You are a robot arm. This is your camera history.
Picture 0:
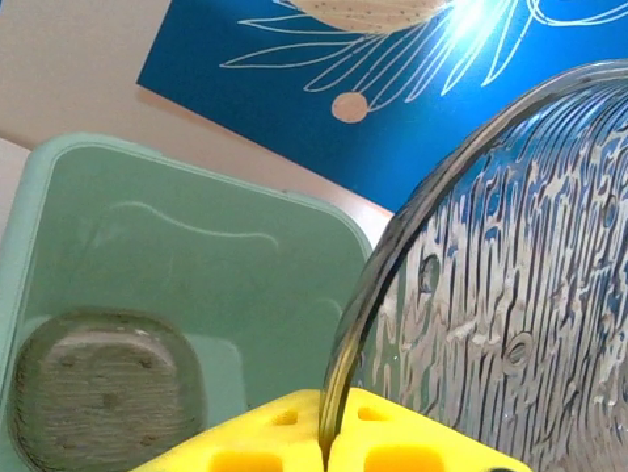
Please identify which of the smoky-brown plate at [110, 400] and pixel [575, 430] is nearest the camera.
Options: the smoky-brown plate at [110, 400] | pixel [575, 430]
pixel [575, 430]
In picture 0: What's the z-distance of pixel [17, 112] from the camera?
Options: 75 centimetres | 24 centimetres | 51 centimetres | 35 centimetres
51 centimetres
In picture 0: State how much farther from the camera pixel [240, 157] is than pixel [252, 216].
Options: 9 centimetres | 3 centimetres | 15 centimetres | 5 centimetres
15 centimetres
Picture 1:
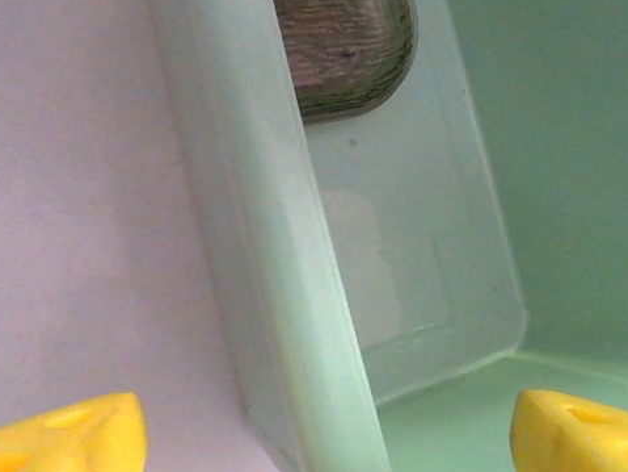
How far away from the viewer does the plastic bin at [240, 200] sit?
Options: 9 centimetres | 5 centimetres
9 centimetres
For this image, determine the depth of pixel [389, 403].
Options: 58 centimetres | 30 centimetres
30 centimetres
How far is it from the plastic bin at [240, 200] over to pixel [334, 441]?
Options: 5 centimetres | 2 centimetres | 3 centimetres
5 centimetres
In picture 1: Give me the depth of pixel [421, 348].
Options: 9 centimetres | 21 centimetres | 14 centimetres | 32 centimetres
32 centimetres
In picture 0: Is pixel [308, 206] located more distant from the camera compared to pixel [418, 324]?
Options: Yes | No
Yes
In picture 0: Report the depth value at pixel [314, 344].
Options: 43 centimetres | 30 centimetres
43 centimetres
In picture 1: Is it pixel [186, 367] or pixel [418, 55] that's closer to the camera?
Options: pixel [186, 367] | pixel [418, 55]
pixel [186, 367]
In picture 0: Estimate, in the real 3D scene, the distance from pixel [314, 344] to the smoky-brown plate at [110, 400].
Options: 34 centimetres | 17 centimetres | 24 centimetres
17 centimetres
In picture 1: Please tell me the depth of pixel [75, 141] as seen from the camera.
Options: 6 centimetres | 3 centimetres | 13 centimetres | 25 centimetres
25 centimetres
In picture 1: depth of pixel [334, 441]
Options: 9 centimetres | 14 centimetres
9 centimetres
